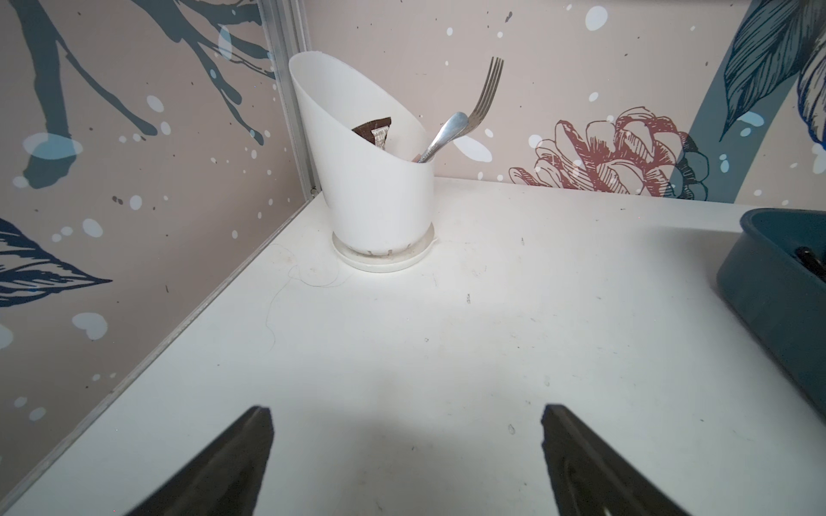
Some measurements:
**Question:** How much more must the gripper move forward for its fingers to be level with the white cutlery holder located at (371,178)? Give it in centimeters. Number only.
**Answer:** 17.0

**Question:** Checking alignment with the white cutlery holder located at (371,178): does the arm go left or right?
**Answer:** left

